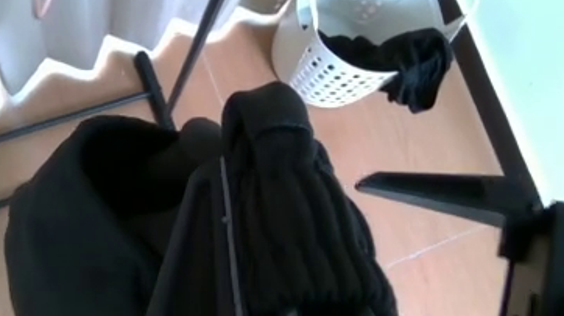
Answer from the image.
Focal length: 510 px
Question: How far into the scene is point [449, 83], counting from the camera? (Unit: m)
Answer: 1.80 m.

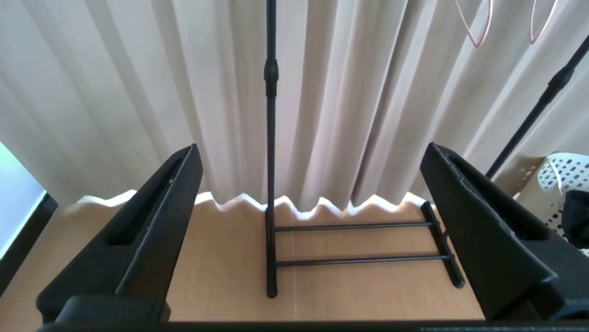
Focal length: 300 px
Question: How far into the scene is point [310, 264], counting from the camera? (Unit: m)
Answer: 1.24 m.

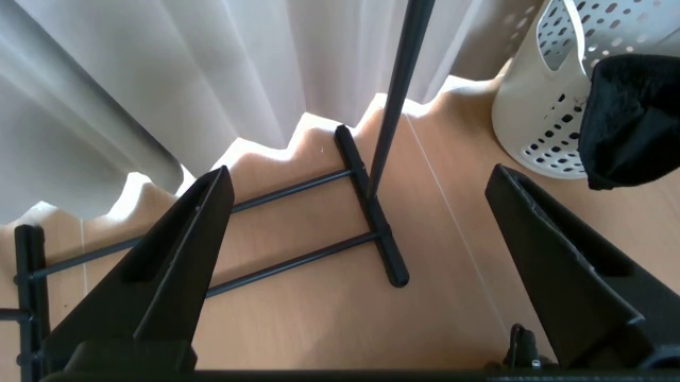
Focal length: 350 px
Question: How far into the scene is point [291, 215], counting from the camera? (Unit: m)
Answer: 0.82 m.

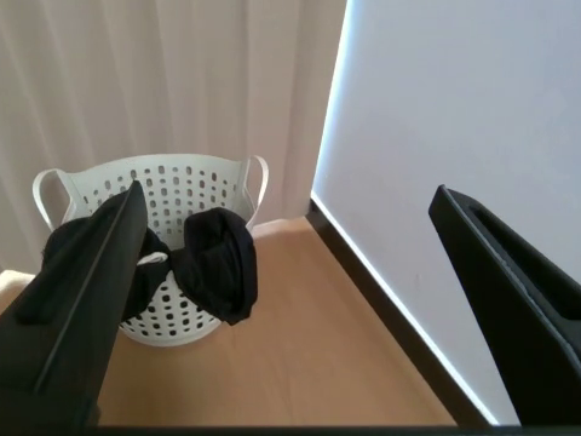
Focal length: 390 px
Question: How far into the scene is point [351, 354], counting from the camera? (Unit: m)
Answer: 0.97 m.

